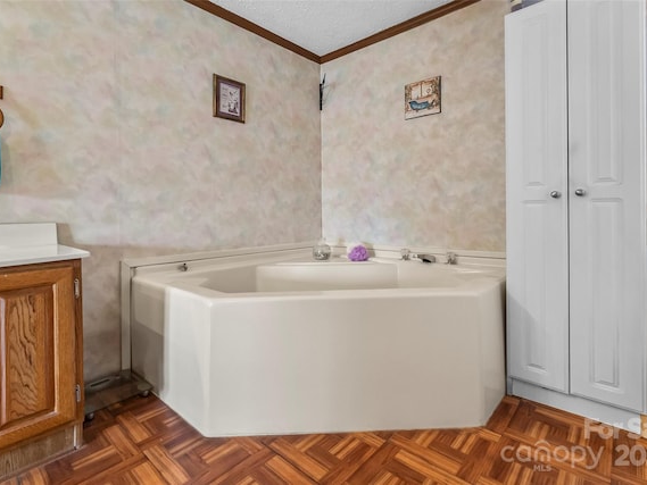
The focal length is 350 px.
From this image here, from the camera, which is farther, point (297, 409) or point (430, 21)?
point (430, 21)

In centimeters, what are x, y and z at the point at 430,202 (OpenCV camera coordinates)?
(73, -27, 238)

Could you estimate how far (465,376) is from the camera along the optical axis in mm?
1444

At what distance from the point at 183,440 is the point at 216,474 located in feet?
0.89

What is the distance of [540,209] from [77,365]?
2011 mm

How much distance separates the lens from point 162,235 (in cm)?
208

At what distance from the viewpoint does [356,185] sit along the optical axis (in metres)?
2.78

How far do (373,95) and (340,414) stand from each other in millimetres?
2180

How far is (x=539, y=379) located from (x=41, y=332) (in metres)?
2.03

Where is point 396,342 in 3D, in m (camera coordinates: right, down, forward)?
(0.30, 0.41, 1.44)

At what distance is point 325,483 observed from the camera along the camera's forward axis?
1.19 meters

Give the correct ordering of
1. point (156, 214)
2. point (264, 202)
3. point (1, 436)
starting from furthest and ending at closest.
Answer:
point (264, 202), point (156, 214), point (1, 436)

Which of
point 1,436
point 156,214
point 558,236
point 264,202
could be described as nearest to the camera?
point 1,436

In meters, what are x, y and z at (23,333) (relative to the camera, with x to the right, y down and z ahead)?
(-1.04, 0.31, 1.27)

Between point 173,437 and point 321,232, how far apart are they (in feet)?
6.20

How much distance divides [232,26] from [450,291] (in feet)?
7.08

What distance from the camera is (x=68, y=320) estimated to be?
1.36 meters

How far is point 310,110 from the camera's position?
114 inches

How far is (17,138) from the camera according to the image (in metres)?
1.61

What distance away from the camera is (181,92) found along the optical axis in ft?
7.00

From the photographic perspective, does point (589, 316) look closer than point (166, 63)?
Yes

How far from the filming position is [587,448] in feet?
4.27

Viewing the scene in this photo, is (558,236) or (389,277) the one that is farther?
(389,277)
